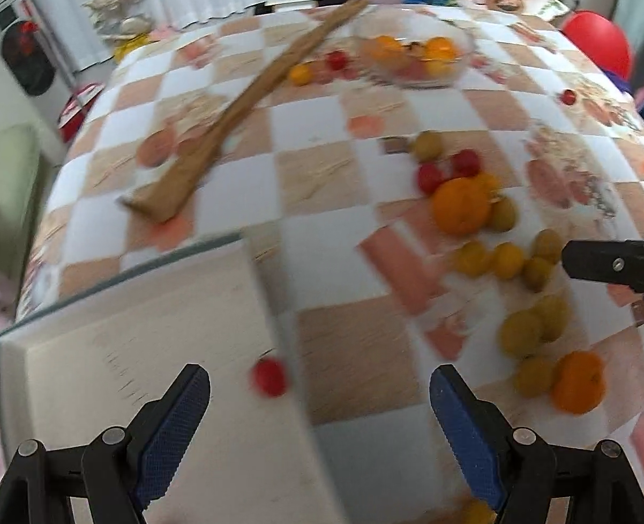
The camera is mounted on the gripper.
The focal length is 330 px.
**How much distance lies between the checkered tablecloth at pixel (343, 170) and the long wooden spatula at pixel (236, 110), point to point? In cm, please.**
12.1 cm

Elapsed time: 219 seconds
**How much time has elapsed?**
219 seconds have elapsed.

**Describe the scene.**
A table with a checkered cloth holds scattered small fruits, a long wooden utensil, a clear bowl and a white tray. Black gripper jaws with blue pads reach in from the bottom of the view.

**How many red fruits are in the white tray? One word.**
One

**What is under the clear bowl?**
The checkered tablecloth is under the clear bowl.

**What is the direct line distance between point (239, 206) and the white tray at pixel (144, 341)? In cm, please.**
11.4 cm

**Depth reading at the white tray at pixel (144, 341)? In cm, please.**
18.1 cm

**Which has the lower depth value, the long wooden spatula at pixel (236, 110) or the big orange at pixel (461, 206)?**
the big orange

